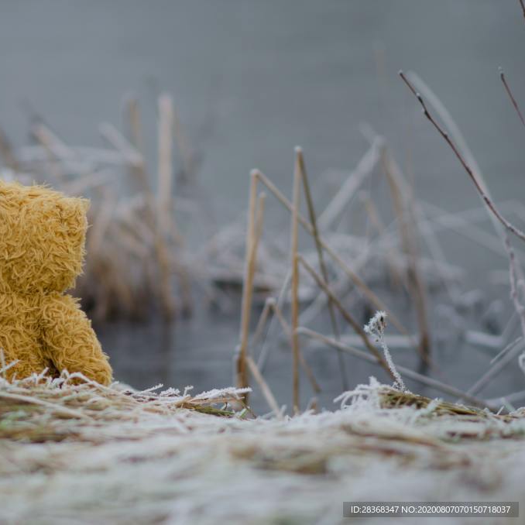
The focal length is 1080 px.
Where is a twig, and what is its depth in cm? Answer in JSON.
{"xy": [403, 369], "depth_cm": 117.4}
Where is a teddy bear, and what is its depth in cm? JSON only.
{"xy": [16, 286], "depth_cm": 94.4}
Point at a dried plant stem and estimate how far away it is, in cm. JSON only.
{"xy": [296, 283], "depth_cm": 118.5}
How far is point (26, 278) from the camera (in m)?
0.93
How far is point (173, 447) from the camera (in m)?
0.74
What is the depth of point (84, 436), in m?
0.78
